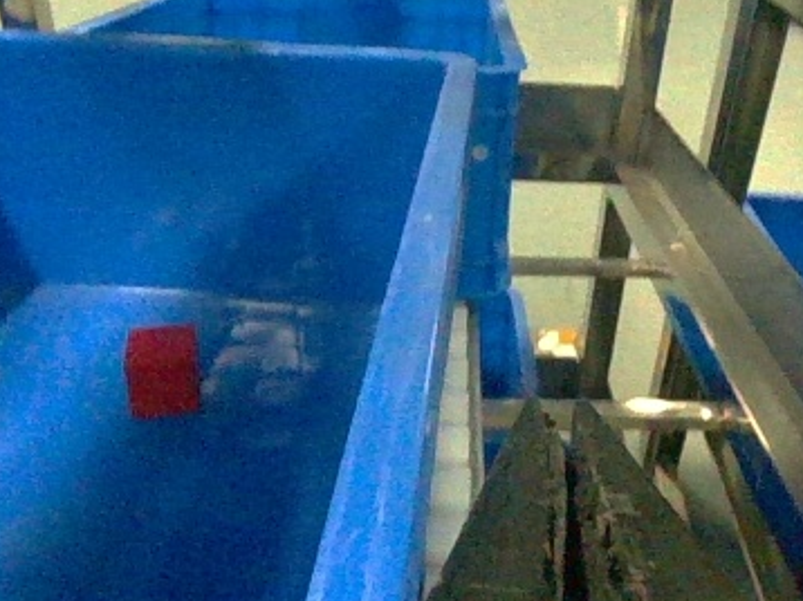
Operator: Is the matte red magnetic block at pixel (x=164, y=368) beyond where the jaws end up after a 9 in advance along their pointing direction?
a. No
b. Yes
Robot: b
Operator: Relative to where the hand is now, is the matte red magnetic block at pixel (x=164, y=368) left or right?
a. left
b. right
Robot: a
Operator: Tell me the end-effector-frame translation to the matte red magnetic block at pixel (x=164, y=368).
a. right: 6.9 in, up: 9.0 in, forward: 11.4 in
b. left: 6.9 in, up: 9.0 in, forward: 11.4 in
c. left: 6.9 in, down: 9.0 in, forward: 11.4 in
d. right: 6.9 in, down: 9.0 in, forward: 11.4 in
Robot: c
